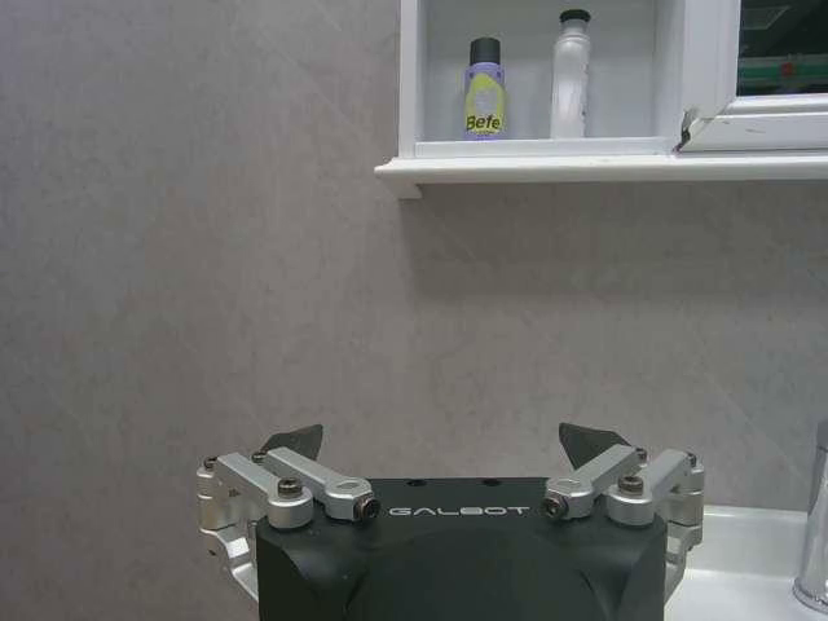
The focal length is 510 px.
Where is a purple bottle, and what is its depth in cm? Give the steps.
Pixel: (484, 74)
Endpoints: (466, 89), (503, 89)
Apparent size = 503 - 466 = 37 px
Actual size ≈ 4.0 cm
Distance from the camera = focal length · actual size / apparent size = 510 · 4.0 / 37 = 55.1 cm
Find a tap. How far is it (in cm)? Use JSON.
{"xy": [809, 588], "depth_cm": 52.2}
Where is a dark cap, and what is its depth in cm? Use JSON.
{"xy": [484, 48], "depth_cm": 55.1}
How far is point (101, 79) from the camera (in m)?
0.684
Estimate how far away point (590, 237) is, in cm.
60.4
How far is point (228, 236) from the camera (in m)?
0.671
